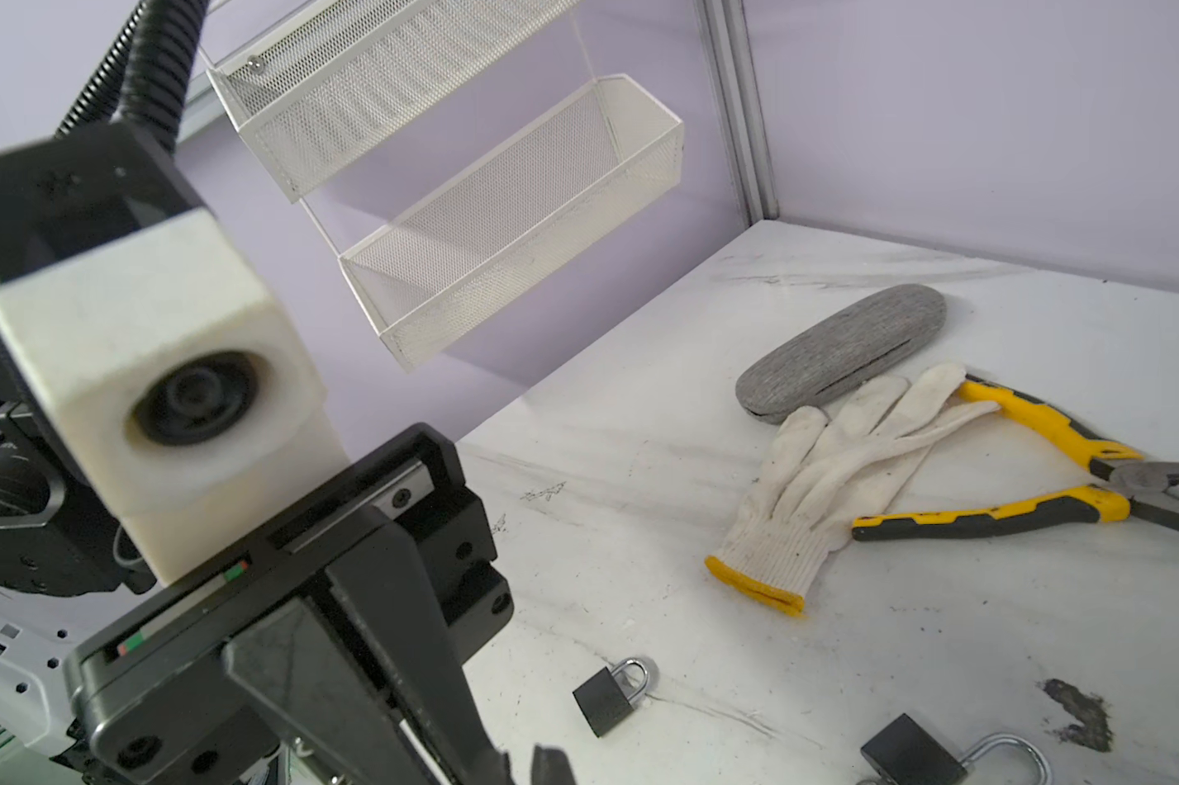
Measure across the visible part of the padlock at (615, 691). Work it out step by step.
Actual size ≈ 5.2 cm
Endpoints: (584, 716), (648, 666)
Size in pixels = √((648 − 584)² + (716 − 666)²) = 81 px
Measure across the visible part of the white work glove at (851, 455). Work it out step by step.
Actual size ≈ 21.3 cm
Endpoints: (727, 584), (939, 365)
Size in pixels = √((939 − 727)² + (584 − 365)²) = 305 px
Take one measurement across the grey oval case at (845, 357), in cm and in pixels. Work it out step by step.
Actual size ≈ 5.6 cm
Endpoints: (824, 320), (861, 383)
Size in pixels = √((861 − 824)² + (383 − 320)²) = 73 px
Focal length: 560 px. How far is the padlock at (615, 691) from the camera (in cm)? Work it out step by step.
Distance = focal length × actual size ÷ size in pixels = 560 × 5.2 ÷ 81 = 36.0 cm
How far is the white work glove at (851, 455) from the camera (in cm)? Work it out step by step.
Distance = focal length × actual size ÷ size in pixels = 560 × 21.3 ÷ 305 = 39.1 cm
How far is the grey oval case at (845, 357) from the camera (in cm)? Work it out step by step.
Distance = focal length × actual size ÷ size in pixels = 560 × 5.6 ÷ 73 = 43.0 cm
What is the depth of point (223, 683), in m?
0.12
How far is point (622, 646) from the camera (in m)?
0.38
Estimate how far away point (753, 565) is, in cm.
37.1
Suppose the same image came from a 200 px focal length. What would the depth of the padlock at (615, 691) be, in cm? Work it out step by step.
Distance = focal length × actual size ÷ size in pixels = 200 × 5.2 ÷ 81 = 12.8 cm
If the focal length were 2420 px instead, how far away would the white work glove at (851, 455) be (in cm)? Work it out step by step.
Distance = focal length × actual size ÷ size in pixels = 2420 × 21.3 ÷ 305 = 169.0 cm
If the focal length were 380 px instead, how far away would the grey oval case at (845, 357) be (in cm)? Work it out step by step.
Distance = focal length × actual size ÷ size in pixels = 380 × 5.6 ÷ 73 = 29.2 cm
